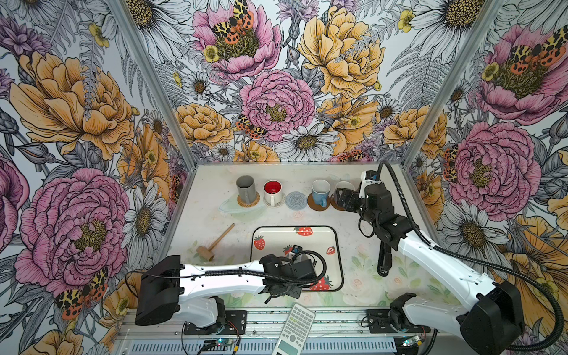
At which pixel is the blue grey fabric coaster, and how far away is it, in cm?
(295, 200), 107.9 cm
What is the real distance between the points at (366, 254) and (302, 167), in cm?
56.9
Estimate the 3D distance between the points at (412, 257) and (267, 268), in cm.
34.9
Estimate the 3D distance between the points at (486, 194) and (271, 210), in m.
0.824
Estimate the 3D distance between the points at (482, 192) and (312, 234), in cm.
63.7
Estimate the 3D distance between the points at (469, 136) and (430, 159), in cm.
24.6
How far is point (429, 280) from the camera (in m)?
0.850
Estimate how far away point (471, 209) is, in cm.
84.3
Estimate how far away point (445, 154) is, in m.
0.978
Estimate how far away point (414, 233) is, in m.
0.543
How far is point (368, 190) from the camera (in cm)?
61.8
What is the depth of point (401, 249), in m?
0.554
